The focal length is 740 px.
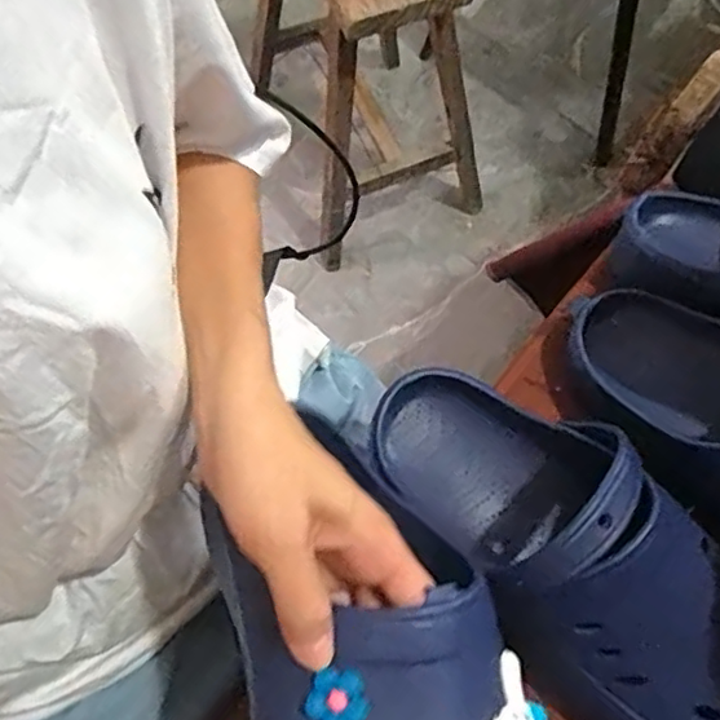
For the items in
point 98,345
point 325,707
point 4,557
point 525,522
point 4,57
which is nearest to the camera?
point 4,57

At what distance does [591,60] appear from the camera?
1.58m

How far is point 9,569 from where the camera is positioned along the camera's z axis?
354mm

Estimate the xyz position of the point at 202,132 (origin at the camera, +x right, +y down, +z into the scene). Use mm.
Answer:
(-83, -120, 382)

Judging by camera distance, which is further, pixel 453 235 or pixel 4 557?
pixel 453 235

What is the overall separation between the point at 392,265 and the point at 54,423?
104.7 centimetres

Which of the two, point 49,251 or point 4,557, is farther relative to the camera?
point 4,557

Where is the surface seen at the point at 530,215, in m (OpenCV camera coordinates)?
(0.317, -0.270, 1.356)

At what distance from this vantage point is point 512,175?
1393 millimetres

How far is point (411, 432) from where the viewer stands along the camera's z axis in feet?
1.57

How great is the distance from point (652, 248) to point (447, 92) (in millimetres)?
687

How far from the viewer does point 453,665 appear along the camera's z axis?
1.014ft

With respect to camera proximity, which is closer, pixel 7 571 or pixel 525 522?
pixel 7 571

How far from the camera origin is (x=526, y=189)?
138.6 centimetres

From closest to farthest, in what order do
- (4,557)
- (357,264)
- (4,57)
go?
(4,57) → (4,557) → (357,264)

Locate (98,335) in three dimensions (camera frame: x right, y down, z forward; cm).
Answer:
(-9.1, -0.9, 25.8)

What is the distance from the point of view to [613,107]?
126.1cm

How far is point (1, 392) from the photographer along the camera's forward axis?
242 mm

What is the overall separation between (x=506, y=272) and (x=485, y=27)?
1.05 meters

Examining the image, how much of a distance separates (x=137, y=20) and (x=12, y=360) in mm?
132

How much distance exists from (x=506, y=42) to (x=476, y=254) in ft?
1.64

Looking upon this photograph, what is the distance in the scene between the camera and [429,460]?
47.3 cm

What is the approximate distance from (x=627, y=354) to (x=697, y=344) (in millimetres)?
45
